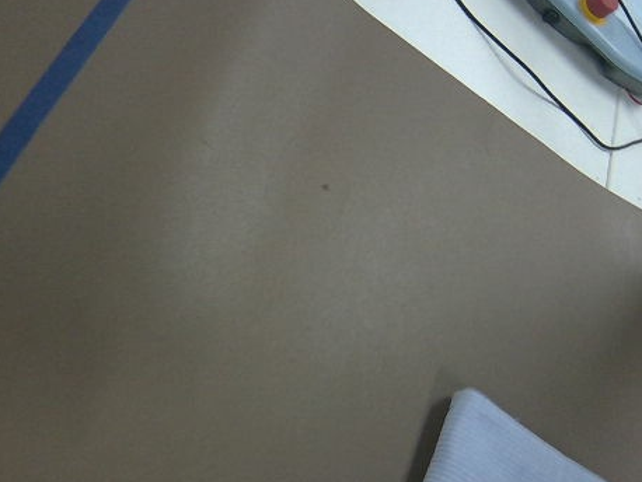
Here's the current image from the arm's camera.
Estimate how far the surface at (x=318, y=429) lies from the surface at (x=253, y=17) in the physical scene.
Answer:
19.9 cm.
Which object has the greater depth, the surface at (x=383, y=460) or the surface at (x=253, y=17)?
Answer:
The surface at (x=253, y=17).
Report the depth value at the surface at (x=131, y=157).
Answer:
26.5 cm.
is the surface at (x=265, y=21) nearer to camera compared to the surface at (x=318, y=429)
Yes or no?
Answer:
No.
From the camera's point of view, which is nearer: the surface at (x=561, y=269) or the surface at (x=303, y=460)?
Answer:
The surface at (x=303, y=460).
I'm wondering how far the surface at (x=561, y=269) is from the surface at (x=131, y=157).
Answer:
24.4 cm.
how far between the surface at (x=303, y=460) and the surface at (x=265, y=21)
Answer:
20.9 cm.
